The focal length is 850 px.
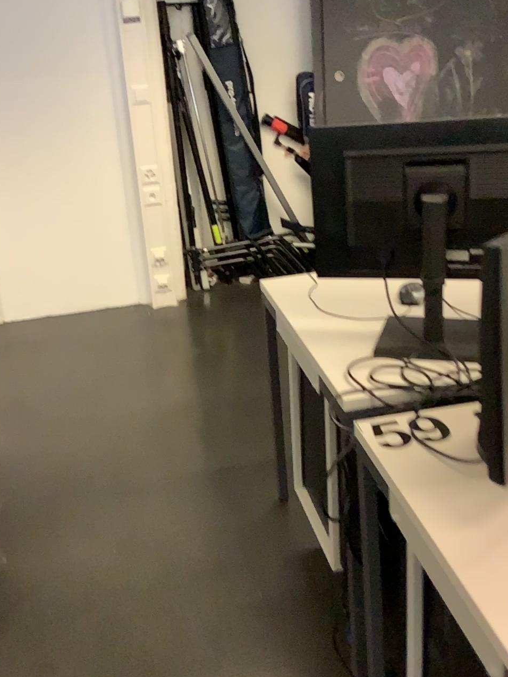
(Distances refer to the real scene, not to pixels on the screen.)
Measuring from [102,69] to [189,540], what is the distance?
7.95 ft

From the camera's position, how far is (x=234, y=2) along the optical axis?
430 cm

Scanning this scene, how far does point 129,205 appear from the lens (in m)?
4.26

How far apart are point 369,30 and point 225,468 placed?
8.09 ft

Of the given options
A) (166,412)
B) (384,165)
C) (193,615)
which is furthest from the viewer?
(166,412)

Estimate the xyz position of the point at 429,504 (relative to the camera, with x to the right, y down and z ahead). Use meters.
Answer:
(0.28, 0.26, 1.37)

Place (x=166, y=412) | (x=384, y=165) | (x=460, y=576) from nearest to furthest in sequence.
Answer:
(x=460, y=576), (x=384, y=165), (x=166, y=412)

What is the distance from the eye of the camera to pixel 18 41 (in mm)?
3858

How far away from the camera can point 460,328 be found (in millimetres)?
2102

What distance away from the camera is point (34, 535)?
2593mm

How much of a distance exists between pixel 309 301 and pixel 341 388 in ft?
1.73

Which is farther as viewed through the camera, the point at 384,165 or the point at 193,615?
the point at 193,615

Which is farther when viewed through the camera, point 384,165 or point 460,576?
point 384,165

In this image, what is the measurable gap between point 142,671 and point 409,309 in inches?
42.9

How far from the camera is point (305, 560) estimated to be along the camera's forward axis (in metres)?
2.41

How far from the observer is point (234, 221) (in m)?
4.67

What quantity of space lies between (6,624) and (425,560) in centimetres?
137

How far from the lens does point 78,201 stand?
4201 millimetres

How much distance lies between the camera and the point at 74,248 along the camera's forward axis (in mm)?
4292

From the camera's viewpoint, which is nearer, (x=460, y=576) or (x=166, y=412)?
(x=460, y=576)

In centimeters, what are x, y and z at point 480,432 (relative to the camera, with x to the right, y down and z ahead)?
(37, 15, 142)

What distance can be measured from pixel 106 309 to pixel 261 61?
1.55 m

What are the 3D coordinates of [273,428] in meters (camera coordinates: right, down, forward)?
(0.06, 0.28, 2.66)
